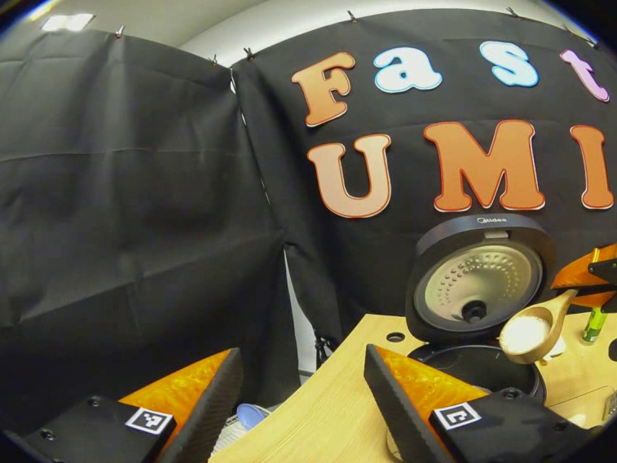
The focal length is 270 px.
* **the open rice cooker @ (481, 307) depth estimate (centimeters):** 32.5
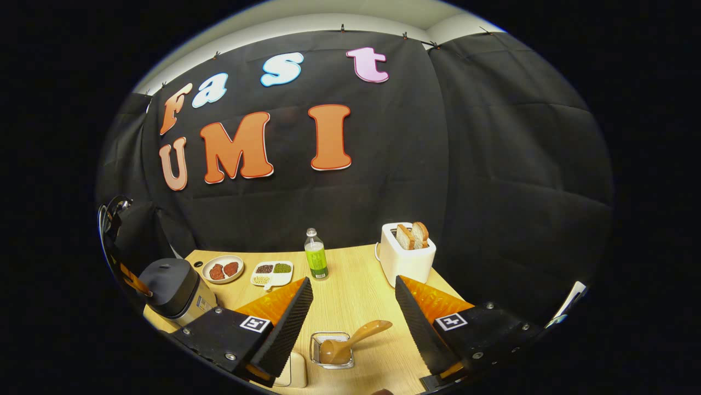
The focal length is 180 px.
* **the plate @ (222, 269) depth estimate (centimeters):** 53.3
